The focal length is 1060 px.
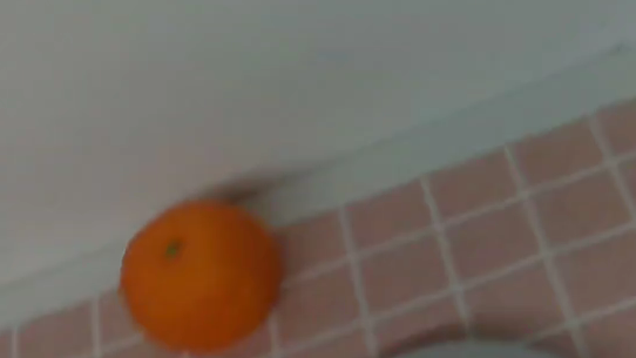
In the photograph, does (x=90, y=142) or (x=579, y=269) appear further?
(x=90, y=142)

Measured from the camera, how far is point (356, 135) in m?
0.590

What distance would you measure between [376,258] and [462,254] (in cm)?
4.7

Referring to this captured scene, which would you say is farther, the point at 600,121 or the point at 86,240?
the point at 86,240

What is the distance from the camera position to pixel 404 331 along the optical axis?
1.708 feet

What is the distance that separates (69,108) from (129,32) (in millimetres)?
57

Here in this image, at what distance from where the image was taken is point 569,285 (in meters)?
0.497

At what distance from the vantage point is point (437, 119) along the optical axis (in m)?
0.588

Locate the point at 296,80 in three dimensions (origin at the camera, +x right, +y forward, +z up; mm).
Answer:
(-11, 548, 51)

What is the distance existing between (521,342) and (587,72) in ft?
0.533

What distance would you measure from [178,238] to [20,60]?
0.110 meters

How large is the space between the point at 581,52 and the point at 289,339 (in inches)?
8.58

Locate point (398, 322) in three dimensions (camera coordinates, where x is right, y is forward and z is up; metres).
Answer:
(0.039, 0.524, -0.070)

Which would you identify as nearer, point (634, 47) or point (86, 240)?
point (634, 47)

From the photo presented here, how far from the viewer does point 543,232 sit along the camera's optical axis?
52.0 cm

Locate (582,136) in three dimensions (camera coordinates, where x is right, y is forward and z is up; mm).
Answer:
(138, 543, 22)

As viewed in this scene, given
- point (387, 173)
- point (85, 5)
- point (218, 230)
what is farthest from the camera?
point (387, 173)

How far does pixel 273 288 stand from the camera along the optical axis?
0.545 metres

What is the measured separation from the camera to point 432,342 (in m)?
0.511

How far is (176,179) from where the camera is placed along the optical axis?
595mm

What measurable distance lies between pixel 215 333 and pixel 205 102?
0.380 ft

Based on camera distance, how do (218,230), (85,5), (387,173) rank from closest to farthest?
(85,5)
(218,230)
(387,173)

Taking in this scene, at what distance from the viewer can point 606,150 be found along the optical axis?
533mm
